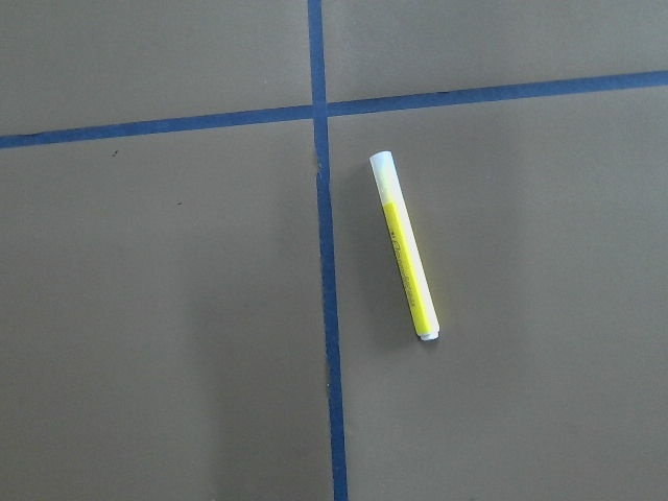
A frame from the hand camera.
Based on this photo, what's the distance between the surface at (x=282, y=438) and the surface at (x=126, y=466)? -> approx. 0.121 meters
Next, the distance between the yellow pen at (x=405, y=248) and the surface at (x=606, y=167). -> approx. 0.148 meters
